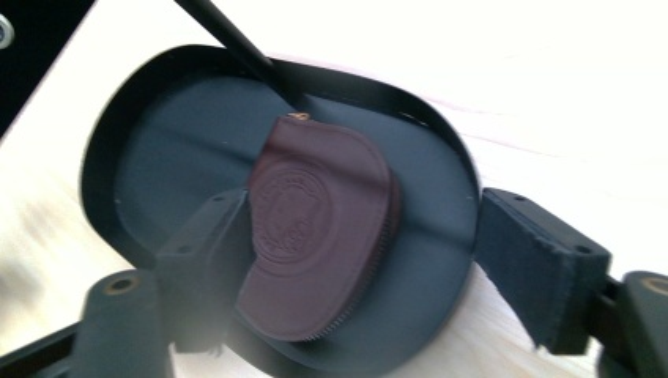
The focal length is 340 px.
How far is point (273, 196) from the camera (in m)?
0.178
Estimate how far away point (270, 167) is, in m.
0.183
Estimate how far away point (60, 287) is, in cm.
27.1
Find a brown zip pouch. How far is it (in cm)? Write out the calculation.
Location: (315, 229)
Edge pixels: (274, 337), (349, 129)
Apparent size = sqrt((349 - 274)**2 + (337 - 129)**2) = 221 px
Physical size ~ 10.5 cm
Depth = focal length * physical size / apparent size = 340 * 10.5 / 221 = 16.2 cm
